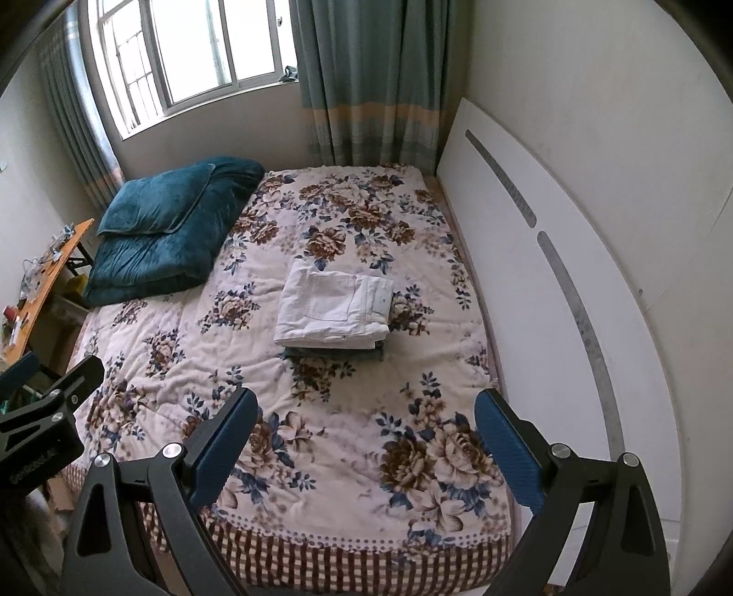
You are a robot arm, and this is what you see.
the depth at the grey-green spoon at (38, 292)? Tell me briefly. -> I'd need a view that shows the grey-green spoon, and this one doesn't.
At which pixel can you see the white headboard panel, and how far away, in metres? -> (549, 257), 0.67 m
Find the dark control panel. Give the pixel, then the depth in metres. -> I don't see a dark control panel.
